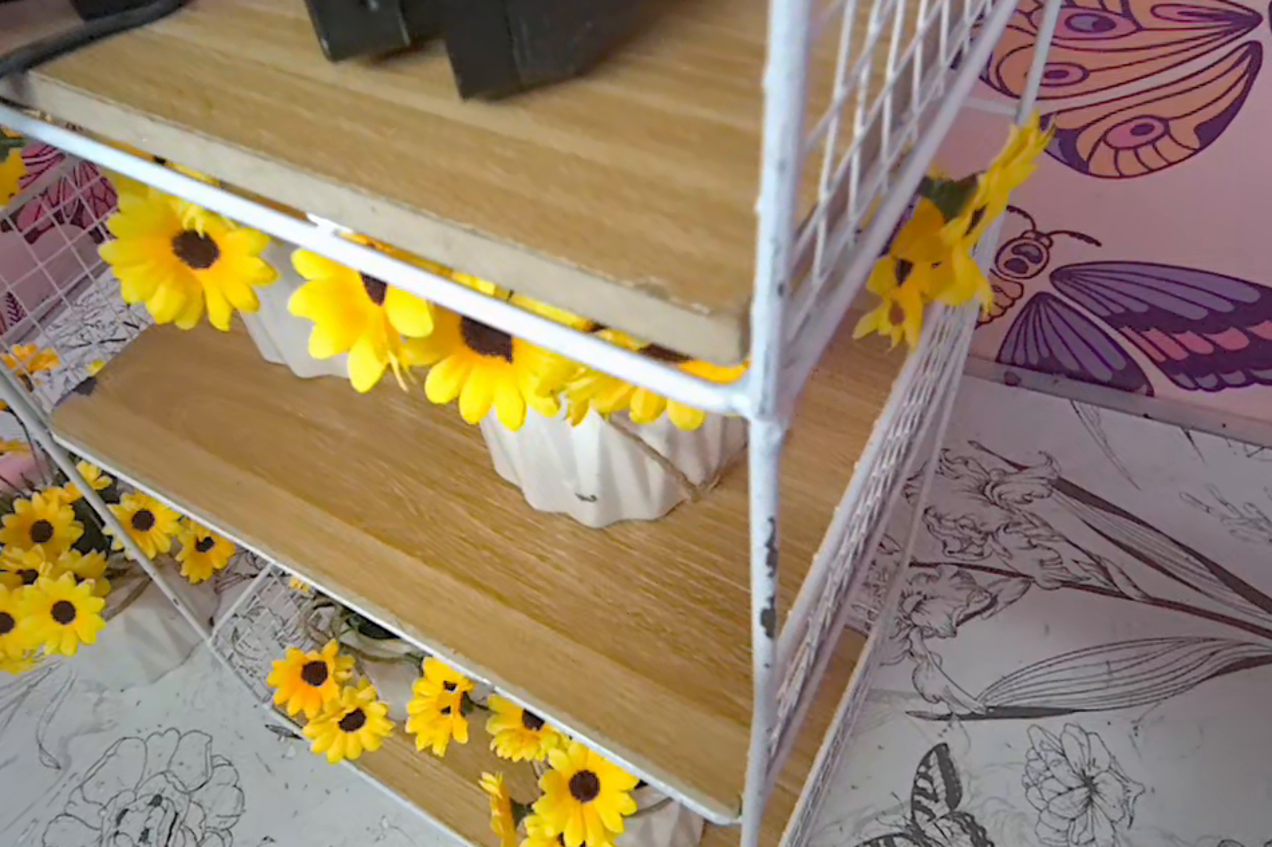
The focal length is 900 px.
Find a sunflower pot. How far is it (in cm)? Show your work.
Location: (603, 470)
Edges: (496, 468), (721, 473)
Size in pixels = √((721 − 496)² + (473 − 468)²) = 225 px
Real size ≈ 6.8 cm
Depth = focal length × real size / size in pixels = 900 × 6.8 / 225 = 27.2 cm
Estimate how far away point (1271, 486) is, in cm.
54.5
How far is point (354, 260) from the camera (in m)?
0.137
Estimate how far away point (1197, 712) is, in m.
0.471
